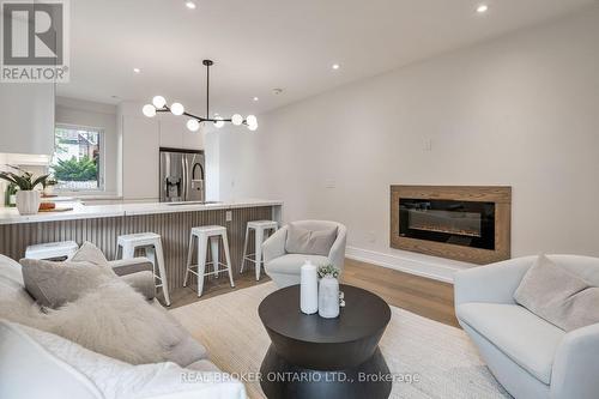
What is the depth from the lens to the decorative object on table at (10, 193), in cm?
345.5
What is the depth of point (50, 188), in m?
4.113
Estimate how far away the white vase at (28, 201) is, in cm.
235.5
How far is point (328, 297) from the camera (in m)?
1.610
